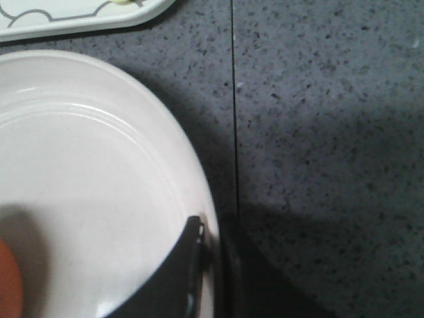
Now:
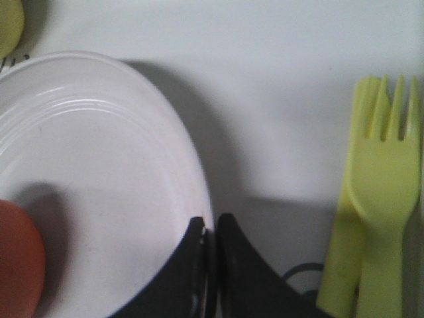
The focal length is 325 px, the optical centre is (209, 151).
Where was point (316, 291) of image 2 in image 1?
out of view
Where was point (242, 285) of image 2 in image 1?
on the gripper
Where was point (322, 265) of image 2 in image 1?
out of view
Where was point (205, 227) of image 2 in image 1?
on the gripper
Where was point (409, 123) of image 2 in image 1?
out of view
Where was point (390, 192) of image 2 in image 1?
out of view
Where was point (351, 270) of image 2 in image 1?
out of view
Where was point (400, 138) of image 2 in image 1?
out of view
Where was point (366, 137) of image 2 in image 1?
out of view
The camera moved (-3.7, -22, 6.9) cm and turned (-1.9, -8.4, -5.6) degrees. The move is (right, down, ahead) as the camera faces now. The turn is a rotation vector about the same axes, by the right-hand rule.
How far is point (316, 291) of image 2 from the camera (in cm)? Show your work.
In image 1: out of view, so can't triangulate
Depth ≈ 12.6 cm
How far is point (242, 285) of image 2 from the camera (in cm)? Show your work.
In image 1: it moves with the camera, so can't triangulate
Depth ≈ 7.2 cm
